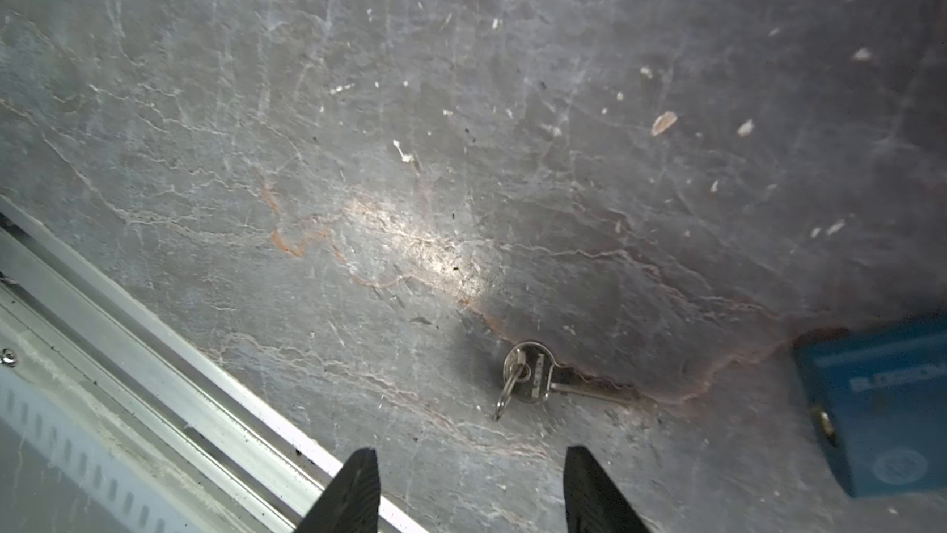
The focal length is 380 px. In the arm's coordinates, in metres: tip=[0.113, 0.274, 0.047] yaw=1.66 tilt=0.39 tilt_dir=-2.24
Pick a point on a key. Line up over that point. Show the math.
Key: pixel (536, 376)
Where the gripper would land: (499, 395)
Error right in the image ≈ 0.013 m
Error up in the image ≈ 0.009 m
Image right, in the arm's axes = (cos(yaw), sin(yaw)) = (cos(1.66), sin(1.66)) = (-0.089, 0.996)
Image up, in the arm's axes = (-sin(yaw), cos(yaw)) = (-0.996, -0.089)
Move = error right × image right + error up × image up = 0.013 × (-0.089, 0.996) + 0.009 × (-0.996, -0.089) = (-0.010, 0.012) m
Target = tip + move = (0.113, 0.274) + (-0.010, 0.012) = (0.103, 0.286) m
Distance to move = √((-0.010)² + 0.012²) = 0.016 m
Already lined up (within 0.02 m)? 0.016 < 0.02, so yes
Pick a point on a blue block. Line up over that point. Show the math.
Blue block: pixel (918, 390)
Where the gripper would land: (499, 395)
Error right in the image ≈ 0.099 m
Error up in the image ≈ 0.024 m
Image right, in the arm's axes = (cos(yaw), sin(yaw)) = (cos(1.66), sin(1.66)) = (-0.089, 0.996)
Image up, in the arm's axes = (-sin(yaw), cos(yaw)) = (-0.996, -0.089)
Move = error right × image right + error up × image up = 0.099 × (-0.089, 0.996) + 0.024 × (-0.996, -0.089) = (-0.033, 0.096) m
Target = tip + move = (0.113, 0.274) + (-0.033, 0.096) = (0.080, 0.370) m
Distance to move = √((-0.033)² + 0.096²) = 0.102 m
Already lined up (within 0.02 m)? 0.102 ≥ 0.02, so no
